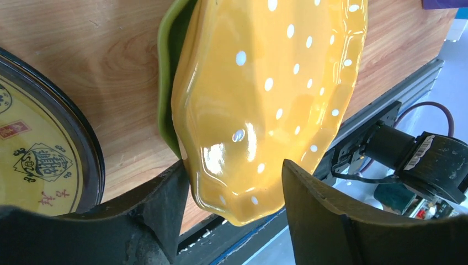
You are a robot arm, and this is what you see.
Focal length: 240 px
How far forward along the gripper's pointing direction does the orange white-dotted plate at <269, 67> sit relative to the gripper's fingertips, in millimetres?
59
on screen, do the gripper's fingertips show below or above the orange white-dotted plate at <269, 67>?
Below.
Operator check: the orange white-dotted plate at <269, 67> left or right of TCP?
right
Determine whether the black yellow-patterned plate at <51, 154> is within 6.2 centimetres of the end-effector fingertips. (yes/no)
No.
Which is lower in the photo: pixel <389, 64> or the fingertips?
The fingertips.
